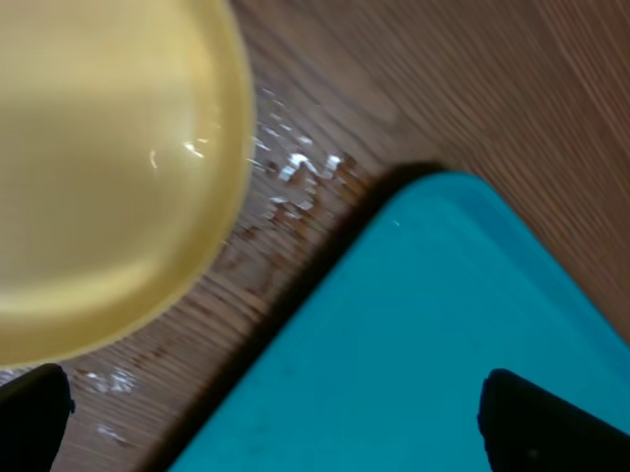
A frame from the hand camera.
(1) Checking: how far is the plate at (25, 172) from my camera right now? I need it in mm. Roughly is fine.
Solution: 174 millimetres from the camera.
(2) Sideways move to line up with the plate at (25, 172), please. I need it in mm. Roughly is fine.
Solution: Close to 102 millimetres left.
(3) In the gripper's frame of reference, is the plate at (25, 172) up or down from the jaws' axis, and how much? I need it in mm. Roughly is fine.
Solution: That's 20 millimetres up, gripper frame.
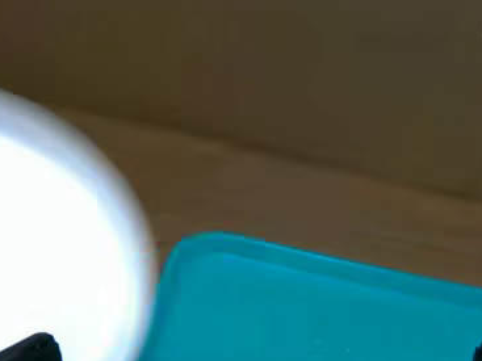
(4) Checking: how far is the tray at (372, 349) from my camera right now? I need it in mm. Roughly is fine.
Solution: 331 millimetres from the camera.
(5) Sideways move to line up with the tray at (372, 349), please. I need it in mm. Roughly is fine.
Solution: Close to 82 millimetres right.
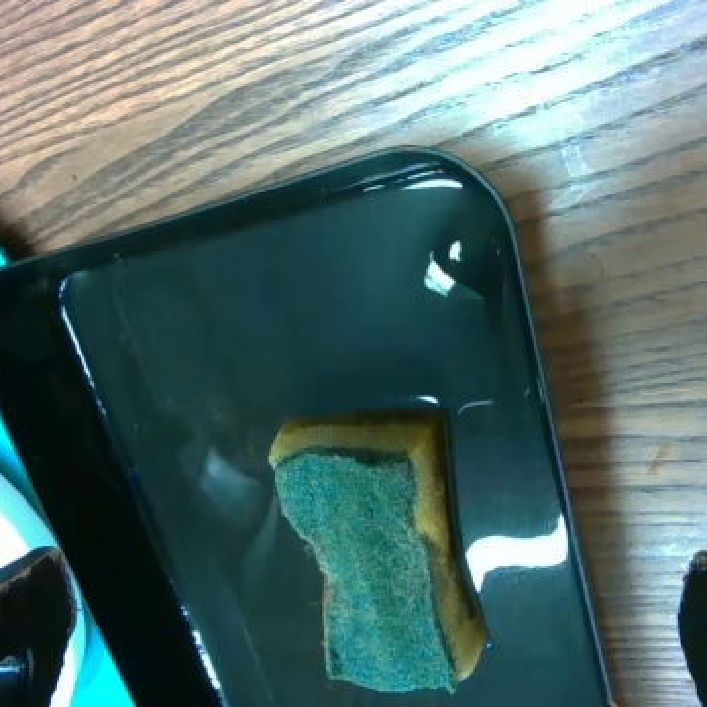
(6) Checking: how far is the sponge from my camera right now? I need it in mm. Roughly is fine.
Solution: 200 millimetres from the camera.
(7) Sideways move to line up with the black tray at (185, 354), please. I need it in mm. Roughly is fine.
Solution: Close to 70 millimetres left.
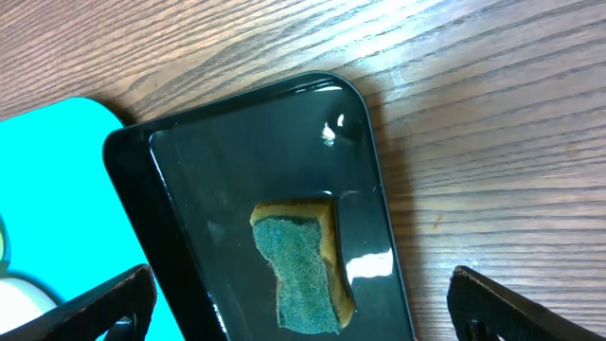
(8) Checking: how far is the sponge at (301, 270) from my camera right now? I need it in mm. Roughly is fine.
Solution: 201 millimetres from the camera.
